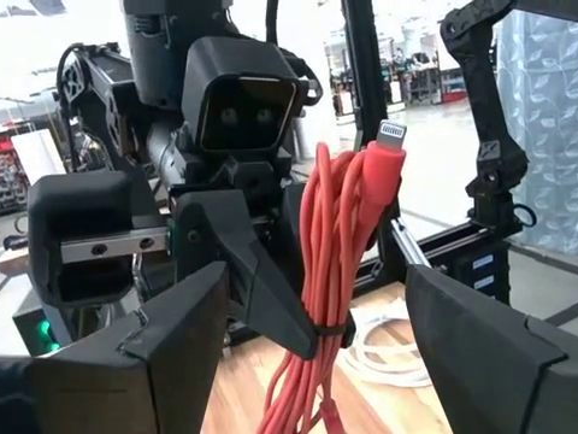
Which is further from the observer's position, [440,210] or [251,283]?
[440,210]

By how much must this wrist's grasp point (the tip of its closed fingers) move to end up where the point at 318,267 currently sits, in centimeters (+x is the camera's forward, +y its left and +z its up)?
(1.9, -0.1, 0.4)

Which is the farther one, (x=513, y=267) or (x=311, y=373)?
(x=513, y=267)

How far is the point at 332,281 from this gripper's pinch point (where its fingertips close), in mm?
21

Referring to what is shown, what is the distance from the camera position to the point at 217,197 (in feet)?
0.596

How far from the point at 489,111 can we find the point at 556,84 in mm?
1857

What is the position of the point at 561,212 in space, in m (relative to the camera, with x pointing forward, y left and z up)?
(2.407, -1.685, 0.026)

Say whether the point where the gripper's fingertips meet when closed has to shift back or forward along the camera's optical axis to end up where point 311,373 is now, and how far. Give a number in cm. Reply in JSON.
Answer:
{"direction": "forward", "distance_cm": 4.0}

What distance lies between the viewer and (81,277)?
165 mm

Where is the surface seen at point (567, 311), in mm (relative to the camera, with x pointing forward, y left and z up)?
(1878, -1349, -458)

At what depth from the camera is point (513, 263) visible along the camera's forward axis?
2427mm

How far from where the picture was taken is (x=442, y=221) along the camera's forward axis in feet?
9.529

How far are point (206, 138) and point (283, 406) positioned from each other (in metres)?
0.123

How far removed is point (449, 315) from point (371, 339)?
511mm

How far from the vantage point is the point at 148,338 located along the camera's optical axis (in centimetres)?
6.4

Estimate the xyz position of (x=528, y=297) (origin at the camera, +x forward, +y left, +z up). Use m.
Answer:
(2.054, -1.263, -0.424)

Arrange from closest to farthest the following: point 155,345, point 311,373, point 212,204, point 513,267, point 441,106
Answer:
point 155,345, point 311,373, point 212,204, point 513,267, point 441,106

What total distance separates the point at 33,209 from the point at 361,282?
23.39 inches

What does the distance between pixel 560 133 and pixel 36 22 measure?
18.639 feet

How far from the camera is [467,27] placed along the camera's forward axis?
0.655m

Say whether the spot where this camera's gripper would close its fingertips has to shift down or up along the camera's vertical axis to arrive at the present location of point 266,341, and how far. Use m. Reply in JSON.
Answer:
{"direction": "down", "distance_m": 0.175}

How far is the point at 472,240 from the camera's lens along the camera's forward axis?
74.7cm

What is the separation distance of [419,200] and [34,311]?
285.7 cm

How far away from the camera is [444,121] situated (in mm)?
5198

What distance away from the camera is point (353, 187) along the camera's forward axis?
0.361ft

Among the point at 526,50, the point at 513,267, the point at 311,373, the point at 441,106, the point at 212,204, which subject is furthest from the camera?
the point at 441,106

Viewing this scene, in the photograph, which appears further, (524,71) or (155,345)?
(524,71)
